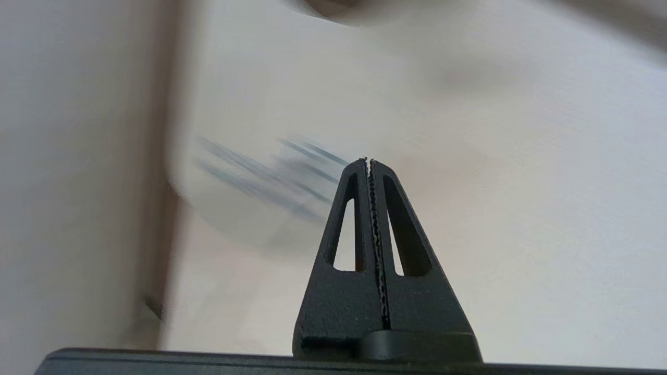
Depth reading at the spot at (130, 339) (cm)?
87.8 centimetres or so.
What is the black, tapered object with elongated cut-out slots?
A robotic gripper
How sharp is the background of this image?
Very blurry
what depth is the spot @ (250, 182) at
In cm, please.
Close to 25.6 centimetres.
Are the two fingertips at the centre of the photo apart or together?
Together
